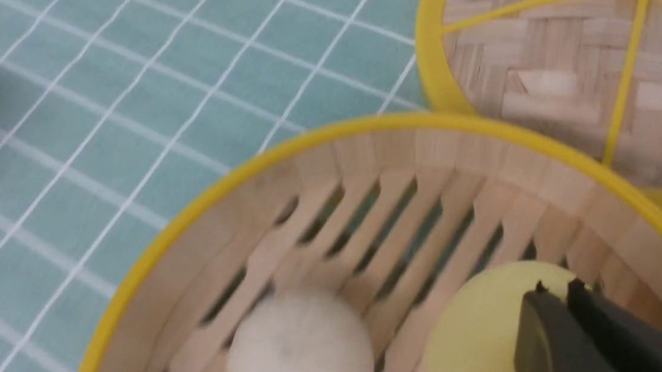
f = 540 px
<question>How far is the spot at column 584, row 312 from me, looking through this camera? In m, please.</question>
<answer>0.097 m</answer>
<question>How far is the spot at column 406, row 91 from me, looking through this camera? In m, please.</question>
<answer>0.333 m</answer>
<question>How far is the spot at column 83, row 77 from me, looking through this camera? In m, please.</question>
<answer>0.407 m</answer>
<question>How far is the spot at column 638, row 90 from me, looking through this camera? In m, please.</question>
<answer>0.265 m</answer>
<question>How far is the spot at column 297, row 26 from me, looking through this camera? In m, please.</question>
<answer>0.400 m</answer>
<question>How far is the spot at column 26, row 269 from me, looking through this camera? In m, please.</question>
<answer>0.334 m</answer>
